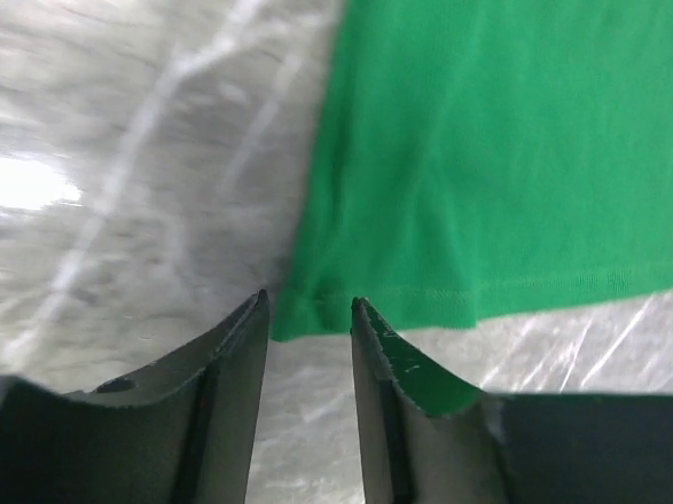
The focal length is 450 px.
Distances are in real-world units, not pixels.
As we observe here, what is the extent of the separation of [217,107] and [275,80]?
2.0 cm

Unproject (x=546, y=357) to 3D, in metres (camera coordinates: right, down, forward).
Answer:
(0.118, 0.060, 0.252)

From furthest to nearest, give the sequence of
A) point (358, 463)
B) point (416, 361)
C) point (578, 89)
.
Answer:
1. point (358, 463)
2. point (578, 89)
3. point (416, 361)

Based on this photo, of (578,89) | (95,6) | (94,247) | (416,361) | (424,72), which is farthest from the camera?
(578,89)

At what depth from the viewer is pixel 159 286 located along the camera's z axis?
0.486ft

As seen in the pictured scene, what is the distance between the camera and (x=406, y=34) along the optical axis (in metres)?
0.149

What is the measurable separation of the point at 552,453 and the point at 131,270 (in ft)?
0.452

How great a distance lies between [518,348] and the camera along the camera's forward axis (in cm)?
23.9

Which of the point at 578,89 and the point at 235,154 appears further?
the point at 578,89

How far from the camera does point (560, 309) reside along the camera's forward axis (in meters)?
0.241

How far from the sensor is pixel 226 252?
0.503 feet

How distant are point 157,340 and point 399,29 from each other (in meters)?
0.134

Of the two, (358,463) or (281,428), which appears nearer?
(281,428)

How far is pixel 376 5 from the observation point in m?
0.142

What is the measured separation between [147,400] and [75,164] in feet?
0.299

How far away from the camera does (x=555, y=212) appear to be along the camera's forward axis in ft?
0.691

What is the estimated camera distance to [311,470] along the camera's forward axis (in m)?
0.210

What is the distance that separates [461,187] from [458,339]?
77 millimetres

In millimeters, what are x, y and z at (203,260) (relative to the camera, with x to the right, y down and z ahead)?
(-45, 3, 151)

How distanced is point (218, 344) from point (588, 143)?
0.188 m

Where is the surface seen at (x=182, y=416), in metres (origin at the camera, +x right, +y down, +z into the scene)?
(-0.022, 0.024, 0.065)

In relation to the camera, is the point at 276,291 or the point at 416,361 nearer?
the point at 416,361

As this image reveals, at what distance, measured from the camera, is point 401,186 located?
0.556 feet
